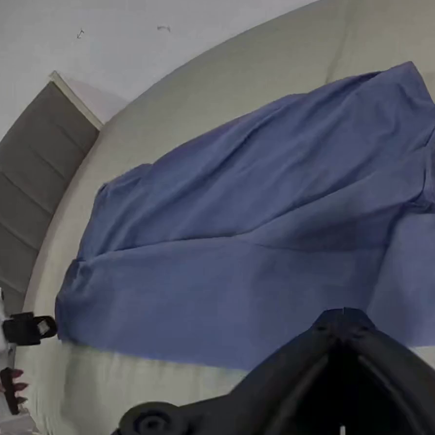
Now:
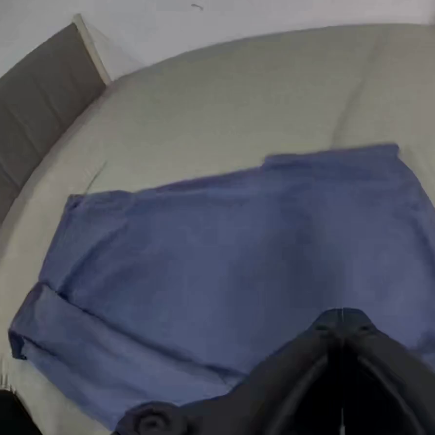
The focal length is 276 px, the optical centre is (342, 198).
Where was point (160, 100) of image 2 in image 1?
[148, 126]
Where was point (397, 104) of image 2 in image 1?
[383, 55]
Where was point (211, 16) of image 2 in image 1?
[181, 33]
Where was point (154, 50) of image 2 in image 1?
[136, 83]
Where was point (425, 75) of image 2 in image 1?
[407, 21]
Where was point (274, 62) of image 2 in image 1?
[250, 55]
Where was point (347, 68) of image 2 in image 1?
[324, 38]
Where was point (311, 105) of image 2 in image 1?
[292, 83]
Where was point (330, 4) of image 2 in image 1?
out of view
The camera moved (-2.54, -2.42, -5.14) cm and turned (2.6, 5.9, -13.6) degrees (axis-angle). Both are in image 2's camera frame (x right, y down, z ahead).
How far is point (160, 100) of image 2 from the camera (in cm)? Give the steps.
Match in image 1: (148, 126)
Lens distortion: too large to triangulate
Estimated depth: about 60.3 cm
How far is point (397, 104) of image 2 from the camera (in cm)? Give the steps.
Match in image 1: (383, 55)
Lens distortion: too large to triangulate
Estimated depth: about 46.0 cm
